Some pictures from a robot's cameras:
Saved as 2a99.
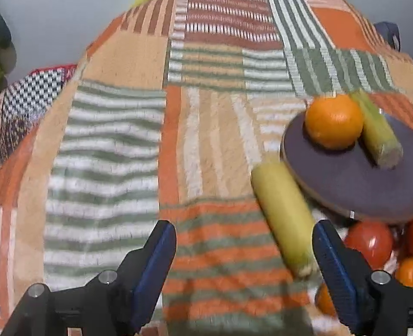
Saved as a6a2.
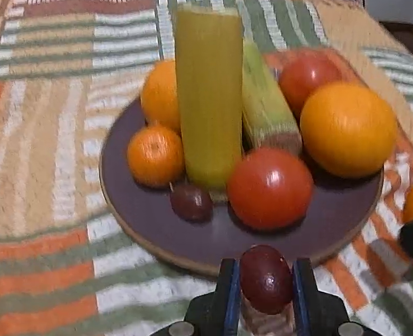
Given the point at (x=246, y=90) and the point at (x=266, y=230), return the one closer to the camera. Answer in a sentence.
Between the point at (x=246, y=90) and the point at (x=266, y=230), the one that comes first in depth is the point at (x=266, y=230).
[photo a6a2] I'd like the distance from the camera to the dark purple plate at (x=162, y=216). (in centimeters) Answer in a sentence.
The dark purple plate at (x=162, y=216) is at a depth of 18.7 cm.
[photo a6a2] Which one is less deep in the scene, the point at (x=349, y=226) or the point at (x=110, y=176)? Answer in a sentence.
Of the two, the point at (x=349, y=226) and the point at (x=110, y=176), the one nearest the camera is the point at (x=349, y=226).
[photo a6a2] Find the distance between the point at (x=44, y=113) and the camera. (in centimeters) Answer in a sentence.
From where the picture was taken, the point at (x=44, y=113) is about 27.2 cm away.
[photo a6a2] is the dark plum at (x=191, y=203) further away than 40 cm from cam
Nope.
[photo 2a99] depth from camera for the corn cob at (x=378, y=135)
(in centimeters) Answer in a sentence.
From the look of it, the corn cob at (x=378, y=135) is 24.0 cm from the camera.
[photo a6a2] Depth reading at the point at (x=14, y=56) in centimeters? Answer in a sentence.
The camera is separated from the point at (x=14, y=56) by 30.3 cm.
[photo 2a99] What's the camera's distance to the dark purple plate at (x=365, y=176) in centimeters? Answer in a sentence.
Looking through the camera, the dark purple plate at (x=365, y=176) is about 24.5 cm away.
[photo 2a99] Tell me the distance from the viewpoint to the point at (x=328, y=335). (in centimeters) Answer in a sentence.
From where the picture was taken, the point at (x=328, y=335) is about 15.2 cm away.
